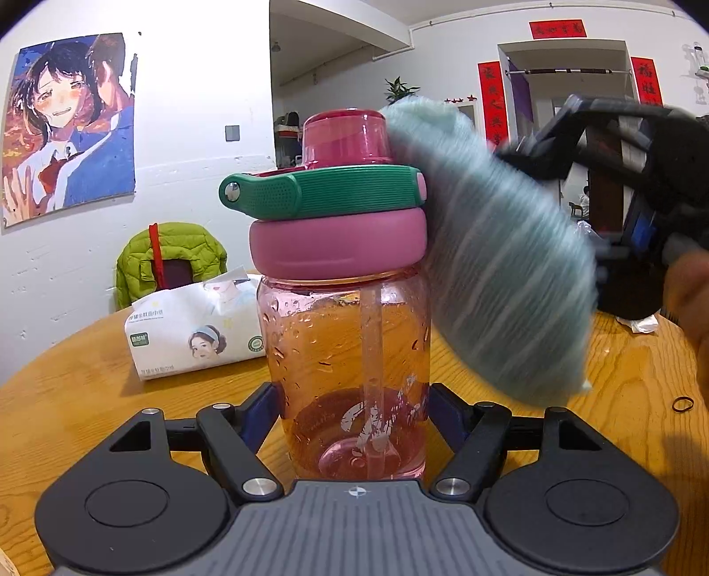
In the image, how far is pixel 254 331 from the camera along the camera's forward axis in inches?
12.91

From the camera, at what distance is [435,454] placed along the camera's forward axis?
0.19m

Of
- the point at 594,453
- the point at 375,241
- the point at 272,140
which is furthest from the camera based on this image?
the point at 272,140

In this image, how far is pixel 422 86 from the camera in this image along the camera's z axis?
8.203ft

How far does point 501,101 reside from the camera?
2.14 metres

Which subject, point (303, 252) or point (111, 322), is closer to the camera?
point (303, 252)

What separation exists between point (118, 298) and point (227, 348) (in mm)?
1246

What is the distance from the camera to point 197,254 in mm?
1299

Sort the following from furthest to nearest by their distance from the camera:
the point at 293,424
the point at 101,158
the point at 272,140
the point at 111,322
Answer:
the point at 272,140 → the point at 101,158 → the point at 111,322 → the point at 293,424

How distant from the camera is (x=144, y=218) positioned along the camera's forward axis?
1.24 metres

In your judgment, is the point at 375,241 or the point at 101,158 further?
the point at 101,158

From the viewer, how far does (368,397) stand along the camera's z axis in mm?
111

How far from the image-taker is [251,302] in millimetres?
326

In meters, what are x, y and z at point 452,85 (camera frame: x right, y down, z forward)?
(0.827, -1.992, 2.331)

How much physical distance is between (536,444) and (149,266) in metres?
1.43

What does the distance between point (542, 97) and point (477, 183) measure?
4.15m

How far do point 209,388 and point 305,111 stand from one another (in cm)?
397.0

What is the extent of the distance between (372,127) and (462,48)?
124.75 inches

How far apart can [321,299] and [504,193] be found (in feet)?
0.24

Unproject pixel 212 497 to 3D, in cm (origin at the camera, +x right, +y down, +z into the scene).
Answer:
(-2.9, 3.7, 5.4)

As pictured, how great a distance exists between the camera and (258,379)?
0.30 meters

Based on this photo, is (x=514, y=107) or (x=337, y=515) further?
(x=514, y=107)

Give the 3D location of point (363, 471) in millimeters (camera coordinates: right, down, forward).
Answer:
(2, 63, 119)
